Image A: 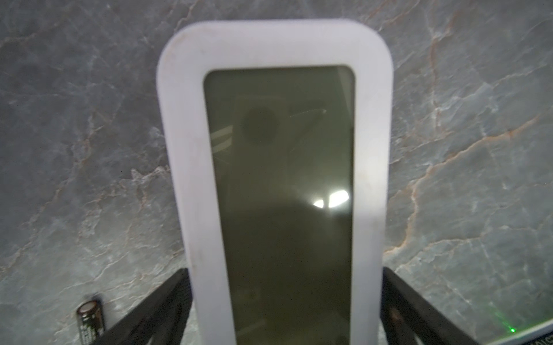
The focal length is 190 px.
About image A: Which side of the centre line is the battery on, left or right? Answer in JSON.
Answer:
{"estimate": "left"}
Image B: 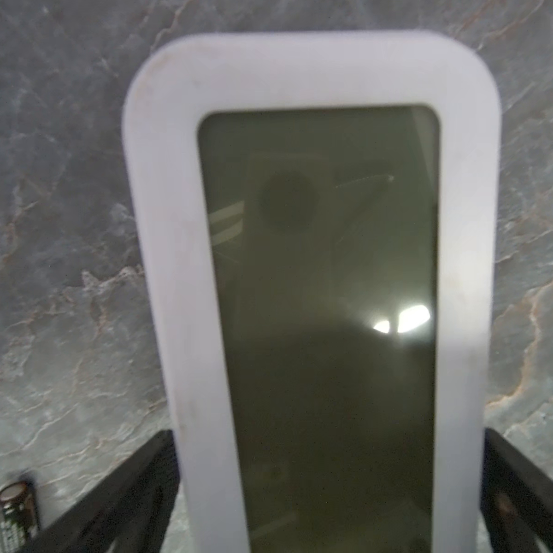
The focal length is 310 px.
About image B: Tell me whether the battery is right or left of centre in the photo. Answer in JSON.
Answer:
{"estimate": "left"}
